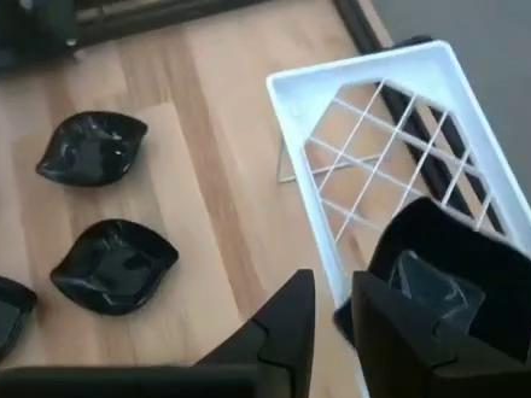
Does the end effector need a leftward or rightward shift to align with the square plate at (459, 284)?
right
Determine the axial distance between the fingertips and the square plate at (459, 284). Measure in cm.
8.0
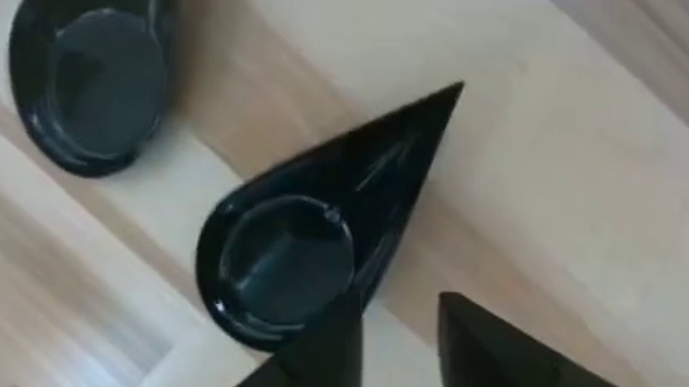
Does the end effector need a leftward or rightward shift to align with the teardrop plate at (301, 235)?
left
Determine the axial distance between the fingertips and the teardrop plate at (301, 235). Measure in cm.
2.5
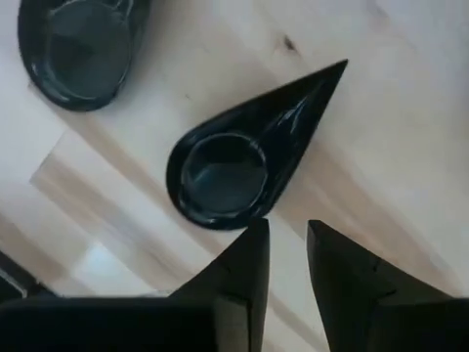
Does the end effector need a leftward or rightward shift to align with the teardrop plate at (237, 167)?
left
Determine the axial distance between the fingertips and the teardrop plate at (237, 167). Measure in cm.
3.1
